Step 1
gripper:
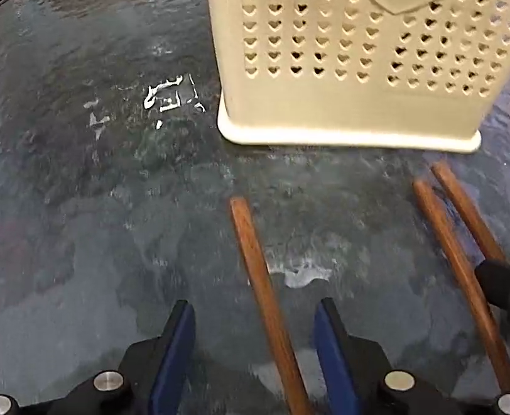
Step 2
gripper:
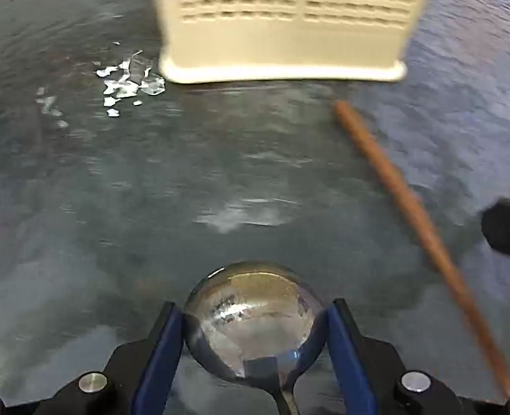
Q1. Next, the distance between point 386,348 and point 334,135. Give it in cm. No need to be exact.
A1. 11 centimeters

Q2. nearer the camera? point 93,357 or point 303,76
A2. point 93,357

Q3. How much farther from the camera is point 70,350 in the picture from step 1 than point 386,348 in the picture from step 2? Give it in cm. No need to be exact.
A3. 3 centimeters

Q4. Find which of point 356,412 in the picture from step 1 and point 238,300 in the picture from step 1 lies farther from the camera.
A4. point 238,300 in the picture from step 1

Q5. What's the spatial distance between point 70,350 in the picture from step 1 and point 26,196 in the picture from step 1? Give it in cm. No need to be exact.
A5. 8 centimeters

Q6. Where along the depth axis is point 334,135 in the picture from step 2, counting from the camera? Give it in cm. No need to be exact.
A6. 18 centimeters

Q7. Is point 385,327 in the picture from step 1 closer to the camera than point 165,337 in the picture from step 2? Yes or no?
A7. no

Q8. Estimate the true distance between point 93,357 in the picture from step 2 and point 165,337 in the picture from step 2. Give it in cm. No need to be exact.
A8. 4 centimeters

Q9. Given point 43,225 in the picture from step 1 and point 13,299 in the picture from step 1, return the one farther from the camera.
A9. point 43,225 in the picture from step 1

